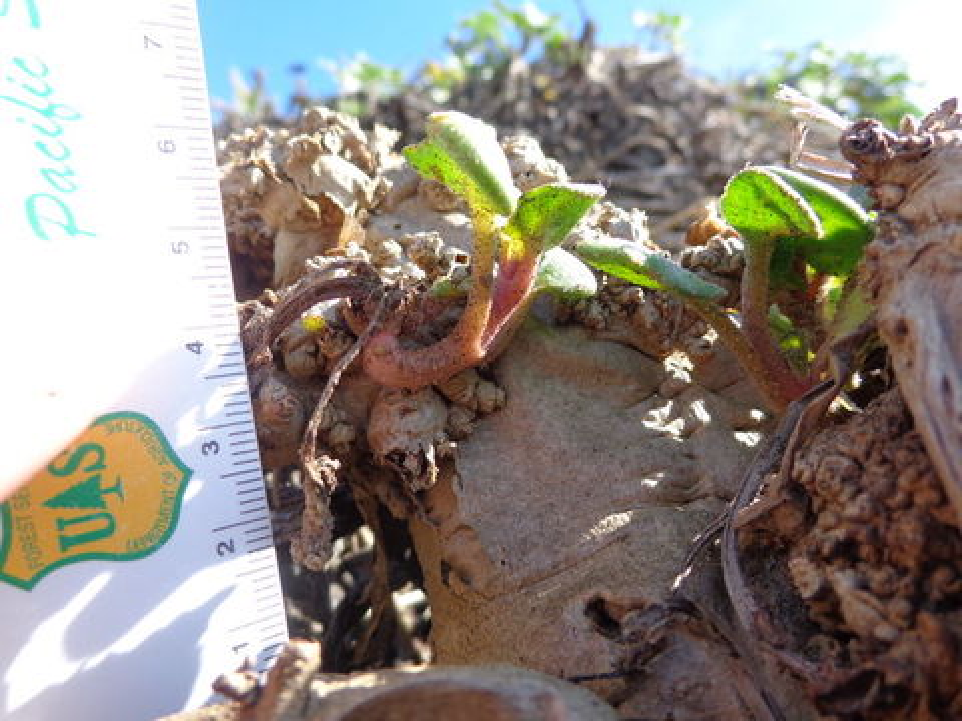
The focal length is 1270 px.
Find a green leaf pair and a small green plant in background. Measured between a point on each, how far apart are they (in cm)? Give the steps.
Green leaf pair: at (500, 197), depth ≈ 12.5 cm
Small green plant in background: at (770, 245), depth ≈ 13.2 cm
Gap across the image ≈ 2.9 cm
Depth gap = 13.2 − 12.5 = 0.7 cm
Total distance = √(gap across the image² + depth gap²) = √(2.9² + 0.7²) = 3.0 cm
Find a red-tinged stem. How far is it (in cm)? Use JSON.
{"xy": [459, 337], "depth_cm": 13.3}
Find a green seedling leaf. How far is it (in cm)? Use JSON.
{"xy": [646, 269], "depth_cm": 12.9}
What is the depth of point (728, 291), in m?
0.143
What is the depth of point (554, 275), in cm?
13.1
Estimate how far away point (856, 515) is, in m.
0.112
